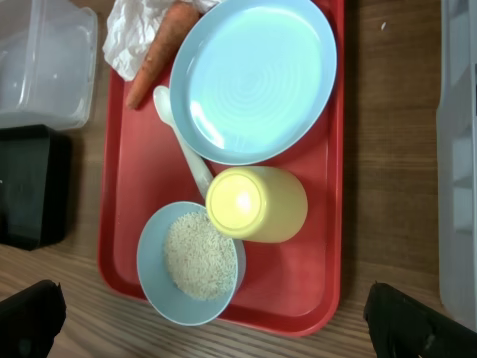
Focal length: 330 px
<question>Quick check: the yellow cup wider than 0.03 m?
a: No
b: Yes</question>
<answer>b</answer>
